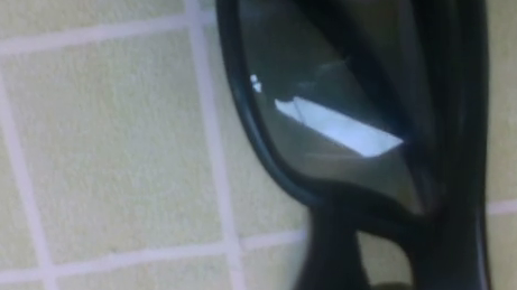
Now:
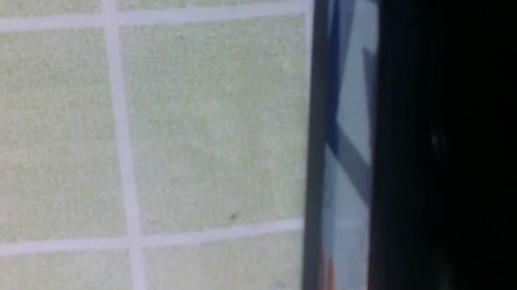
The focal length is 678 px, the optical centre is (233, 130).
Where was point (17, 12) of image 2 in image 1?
out of view
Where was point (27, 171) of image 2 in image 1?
out of view
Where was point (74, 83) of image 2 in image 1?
out of view
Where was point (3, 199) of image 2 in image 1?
out of view
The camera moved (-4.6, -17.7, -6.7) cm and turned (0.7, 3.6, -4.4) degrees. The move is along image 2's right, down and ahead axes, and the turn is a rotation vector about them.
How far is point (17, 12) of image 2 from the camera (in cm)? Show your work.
In image 1: out of view, so can't triangulate
Estimated depth ~ 13.0 cm
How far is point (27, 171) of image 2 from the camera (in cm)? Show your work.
In image 1: out of view, so can't triangulate
Estimated depth ~ 14.0 cm
